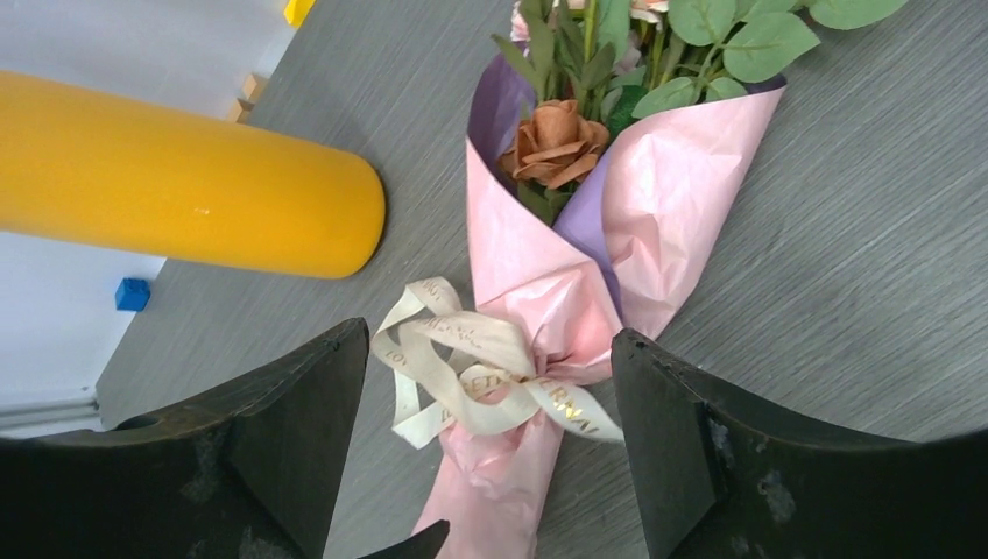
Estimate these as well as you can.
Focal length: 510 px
> After a vertical cut through the gripper's center, which piece, left or right, should I keep to get rid of the bouquet?
[A] left [B] right
A
> To approach the bouquet from its side facing away from the gripper, should you come in from the left or right, in the camera's view?
[A] left [B] right
B
